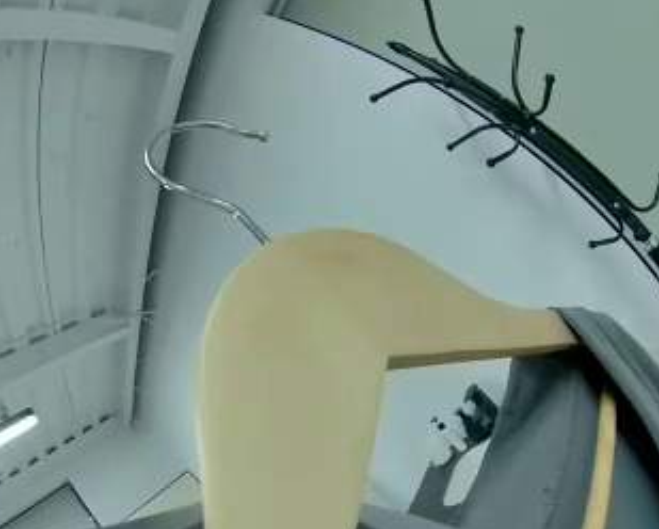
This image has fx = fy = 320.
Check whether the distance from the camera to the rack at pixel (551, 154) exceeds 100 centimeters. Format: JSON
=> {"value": false}
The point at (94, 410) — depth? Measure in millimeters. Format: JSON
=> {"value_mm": 2560}
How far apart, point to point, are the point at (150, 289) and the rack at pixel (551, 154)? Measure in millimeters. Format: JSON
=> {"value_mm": 2353}
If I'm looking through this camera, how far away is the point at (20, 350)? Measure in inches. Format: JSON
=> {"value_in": 58.8}
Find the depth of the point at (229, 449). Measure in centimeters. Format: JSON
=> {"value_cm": 6.2}
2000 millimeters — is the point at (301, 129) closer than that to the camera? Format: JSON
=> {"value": true}
